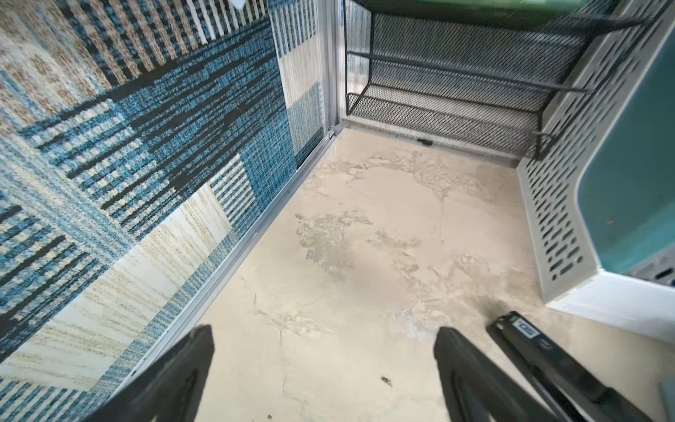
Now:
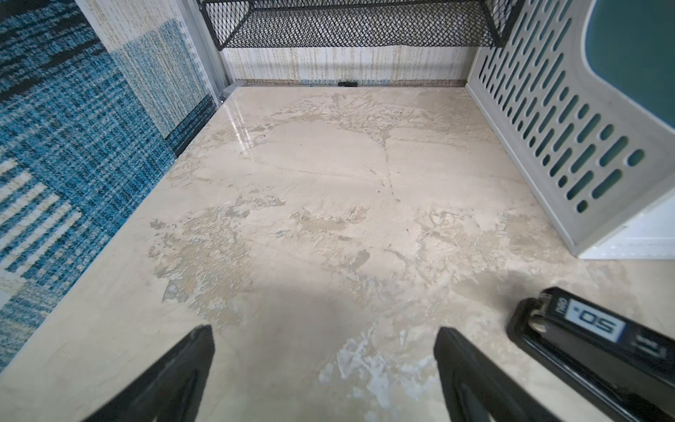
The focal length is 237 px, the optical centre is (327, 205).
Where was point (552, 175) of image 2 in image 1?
[546, 254]
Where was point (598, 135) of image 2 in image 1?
[570, 240]
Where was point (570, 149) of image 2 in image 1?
[557, 242]
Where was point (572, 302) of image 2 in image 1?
[519, 318]
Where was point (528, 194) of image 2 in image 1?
[531, 261]
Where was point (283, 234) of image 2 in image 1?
[370, 242]
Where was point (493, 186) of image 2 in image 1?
[509, 249]
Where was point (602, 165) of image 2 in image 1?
[567, 257]
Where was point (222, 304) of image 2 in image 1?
[336, 269]
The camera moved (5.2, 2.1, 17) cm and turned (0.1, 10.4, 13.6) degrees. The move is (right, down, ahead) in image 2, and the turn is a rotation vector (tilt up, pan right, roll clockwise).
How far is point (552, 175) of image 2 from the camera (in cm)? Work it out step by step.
Match in image 1: (546, 254)
Lens distortion: small
Without the rotation = (546, 254) rotated by (-0.1, -10.4, -13.6) degrees = (482, 207)
Shift in x = 482 - 552 = -70 px
Pixels from centre = 482 - 327 = 155 px
Depth = (focal length * move right - pixels from centre * move ahead) / shift = (237 * 5.2 - 155 * 17) / (-70) = (1232.4 - 2635) / (-70) = -1402.6 / (-70) = 20.0 cm
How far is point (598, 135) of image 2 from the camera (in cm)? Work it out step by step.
Match in image 1: (570, 240)
Lens distortion: small
Without the rotation = (570, 240) rotated by (-0.1, -10.4, -13.6) degrees = (496, 190)
Shift in x = 496 - 598 = -102 px
Pixels from centre = 496 - 327 = 169 px
Depth = (focal length * move right - pixels from centre * move ahead) / shift = (237 * 5.2 - 169 * 17) / (-102) = (1232.4 - 2873) / (-102) = -1640.6 / (-102) = 16.1 cm
